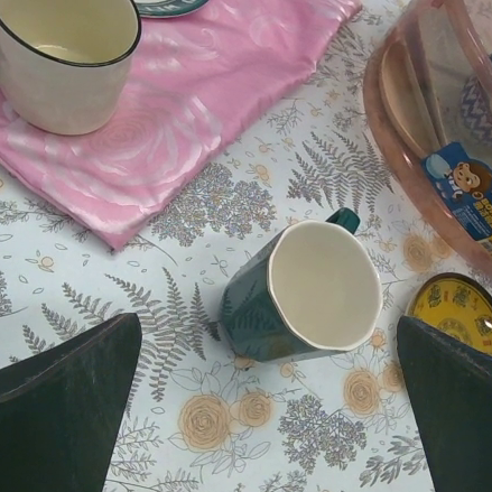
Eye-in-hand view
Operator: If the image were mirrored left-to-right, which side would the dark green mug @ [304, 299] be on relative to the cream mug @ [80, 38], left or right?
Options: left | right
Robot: left
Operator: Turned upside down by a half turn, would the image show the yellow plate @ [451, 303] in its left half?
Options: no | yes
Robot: yes
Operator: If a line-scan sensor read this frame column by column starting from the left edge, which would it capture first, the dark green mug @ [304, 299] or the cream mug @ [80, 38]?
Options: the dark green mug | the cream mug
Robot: the cream mug
